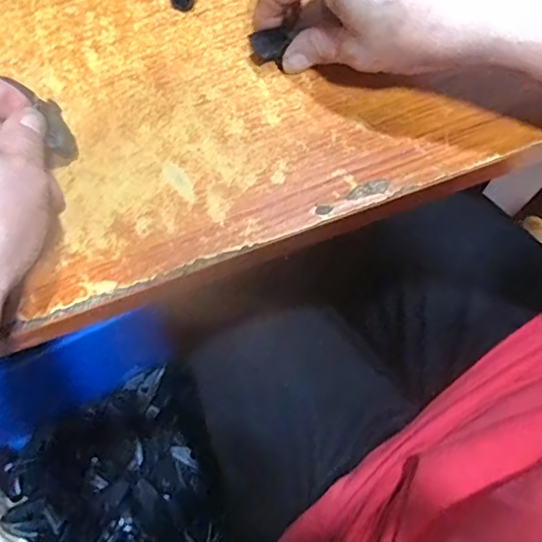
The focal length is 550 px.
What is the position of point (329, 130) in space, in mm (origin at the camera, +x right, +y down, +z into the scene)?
(33, -79, 307)

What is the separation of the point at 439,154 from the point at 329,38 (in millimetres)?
86

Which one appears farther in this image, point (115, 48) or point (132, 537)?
point (132, 537)

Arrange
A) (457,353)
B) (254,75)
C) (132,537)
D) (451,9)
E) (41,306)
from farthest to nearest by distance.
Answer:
(132,537) > (457,353) > (254,75) > (41,306) > (451,9)

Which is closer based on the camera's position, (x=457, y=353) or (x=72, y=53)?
(x=72, y=53)

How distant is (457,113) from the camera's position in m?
0.31

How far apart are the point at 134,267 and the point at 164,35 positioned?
5.86 inches

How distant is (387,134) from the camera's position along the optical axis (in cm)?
30.4

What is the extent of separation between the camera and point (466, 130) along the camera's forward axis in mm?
303

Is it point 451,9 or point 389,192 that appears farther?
point 389,192

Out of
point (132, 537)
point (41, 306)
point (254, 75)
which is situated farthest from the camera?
point (132, 537)

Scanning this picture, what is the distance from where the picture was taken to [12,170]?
0.23m

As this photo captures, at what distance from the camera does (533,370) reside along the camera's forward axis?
404 mm

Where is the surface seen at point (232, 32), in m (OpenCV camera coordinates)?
(-0.024, -0.146, 0.331)

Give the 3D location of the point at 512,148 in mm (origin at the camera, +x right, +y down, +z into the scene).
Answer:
(132, -67, 298)

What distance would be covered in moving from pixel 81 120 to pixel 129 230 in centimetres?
7.8

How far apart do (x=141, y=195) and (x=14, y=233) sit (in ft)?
0.28

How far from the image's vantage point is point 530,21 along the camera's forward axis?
230 millimetres

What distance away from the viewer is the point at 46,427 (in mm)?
804

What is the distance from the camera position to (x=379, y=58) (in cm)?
26.3

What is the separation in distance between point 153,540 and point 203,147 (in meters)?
0.57

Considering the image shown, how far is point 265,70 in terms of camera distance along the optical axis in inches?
12.66

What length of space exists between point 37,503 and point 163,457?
17.9 centimetres
